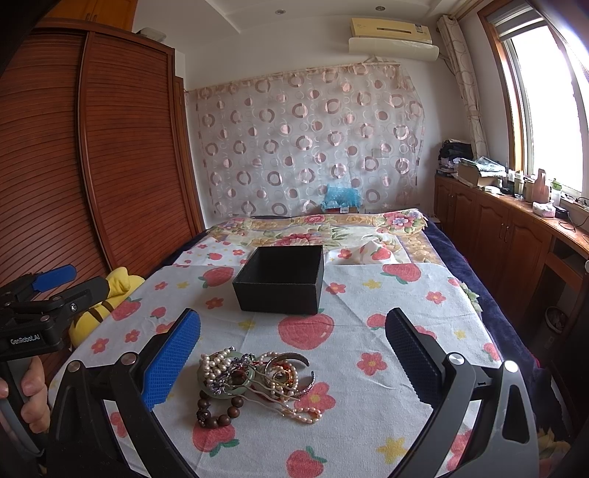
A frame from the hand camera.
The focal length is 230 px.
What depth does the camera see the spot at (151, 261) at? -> about 103.2 centimeters
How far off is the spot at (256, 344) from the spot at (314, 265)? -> about 18.9 centimeters
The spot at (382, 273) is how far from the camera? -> about 40.7 centimeters
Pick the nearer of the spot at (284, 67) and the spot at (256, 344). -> the spot at (256, 344)
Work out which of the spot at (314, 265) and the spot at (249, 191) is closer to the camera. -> the spot at (314, 265)
